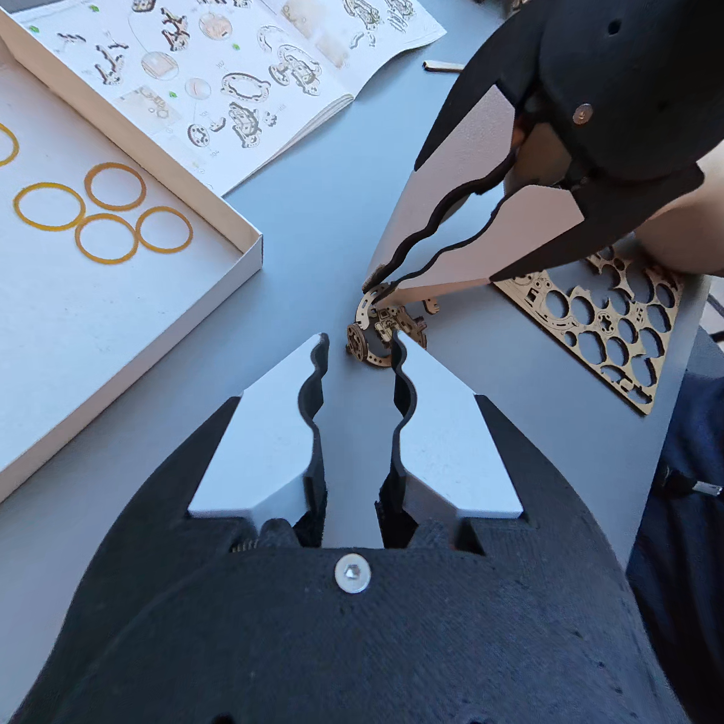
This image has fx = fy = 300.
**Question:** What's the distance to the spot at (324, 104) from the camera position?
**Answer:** It's 8.3 inches away.

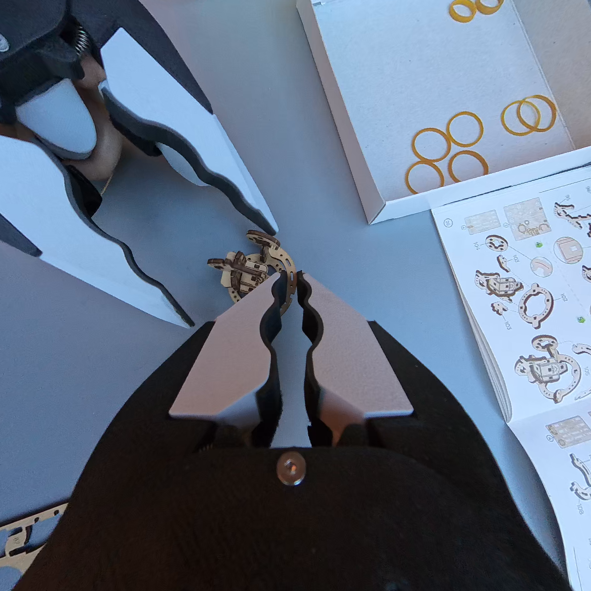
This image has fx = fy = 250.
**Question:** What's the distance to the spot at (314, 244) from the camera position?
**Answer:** It's 7.0 inches away.

